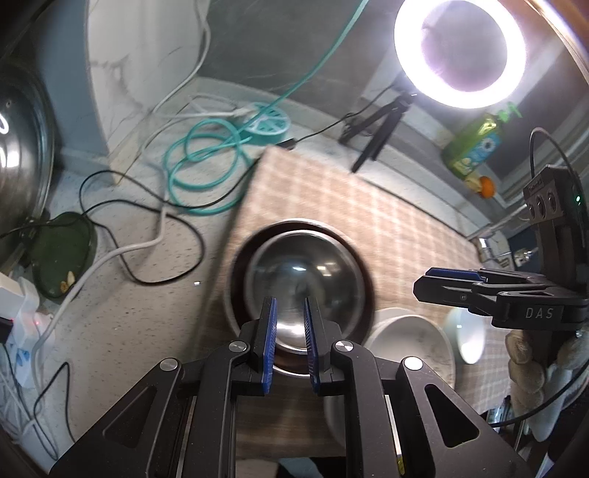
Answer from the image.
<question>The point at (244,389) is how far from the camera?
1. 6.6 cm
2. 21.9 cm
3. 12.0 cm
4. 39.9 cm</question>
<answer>1. 6.6 cm</answer>
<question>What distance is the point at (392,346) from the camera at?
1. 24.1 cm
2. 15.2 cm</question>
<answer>1. 24.1 cm</answer>
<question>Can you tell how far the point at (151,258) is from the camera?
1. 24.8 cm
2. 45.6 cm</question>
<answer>1. 24.8 cm</answer>
